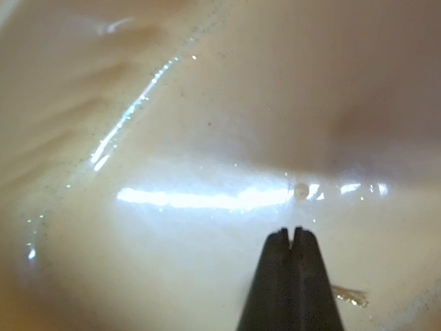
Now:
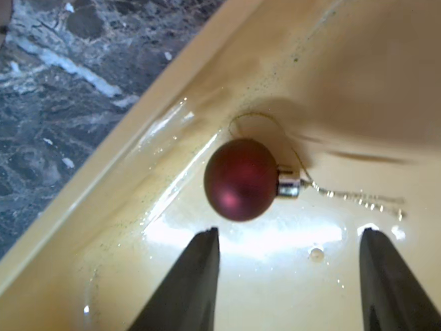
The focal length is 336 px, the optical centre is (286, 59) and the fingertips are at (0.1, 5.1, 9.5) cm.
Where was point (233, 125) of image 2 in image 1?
[200, 41]
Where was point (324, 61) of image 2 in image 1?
out of view
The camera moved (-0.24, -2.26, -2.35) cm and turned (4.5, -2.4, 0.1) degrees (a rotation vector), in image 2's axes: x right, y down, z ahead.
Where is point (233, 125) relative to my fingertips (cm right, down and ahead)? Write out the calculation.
In image 1: (200, 41)
Lens distortion: small
With the camera's turn undone = (200, 41) rotated by (-4.5, 2.4, -0.1) degrees = (215, 68)
Disparity in y = 68 - 125 = -57 px
Pixels from centre = 68 - 59 = 9 px
Depth = (focal length * move down - pixels from centre * move ahead) / disparity = (336 * (-2.26) - 9 * (-2.35)) / (-57) = (-759.36 - (-21.15)) / (-57) = -738.21 / (-57) = 13.0 cm
Right of the camera ≈ -2.1 cm
Down from the camera ≈ 2.4 cm
From the fingertips = (right, down, depth) - fingertips = (-2.1, 2.4, 13.0) - (0.1, 5.1, 9.5) = (-2.2, -2.7, 3.5) cm
Between the fingers? no
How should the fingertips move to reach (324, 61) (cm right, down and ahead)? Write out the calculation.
In image 1: out of view, so can't triangulate
Estimated depth ≈ 13.3 cm
Right of the camera = (x - centre x) * depth / focal length = (324 - 286) * 13.3 / 336 = 1.5 cm
Down from the camera = (y - centre y) * depth / focal length = (61 - 59) * 13.3 / 336 = 0.1 cm
From the fingertips = (right, down, depth) - fingertips = (1.5, 0.1, 13.3) - (0.1, 5.1, 9.5) = (1.4, -5.0, 3.8) cm
Between the fingers? no
